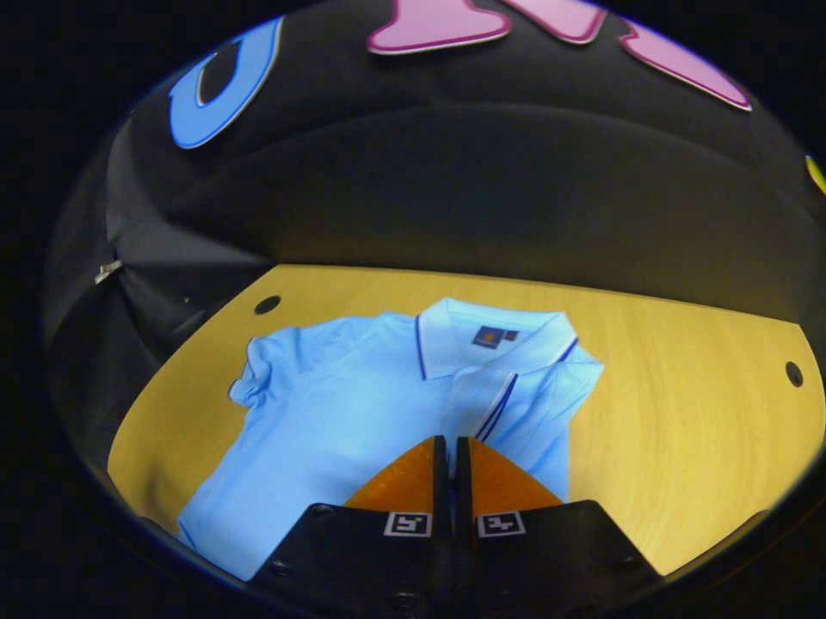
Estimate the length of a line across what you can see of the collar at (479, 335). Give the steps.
Real span ≈ 17.1 cm
Edge pixels: (417, 340), (573, 329)
Apparent span = √((573 − 417)² + (340 − 329)²) = 156 px
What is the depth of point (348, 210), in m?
0.321
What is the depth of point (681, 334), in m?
0.237
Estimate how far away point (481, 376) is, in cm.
22.7
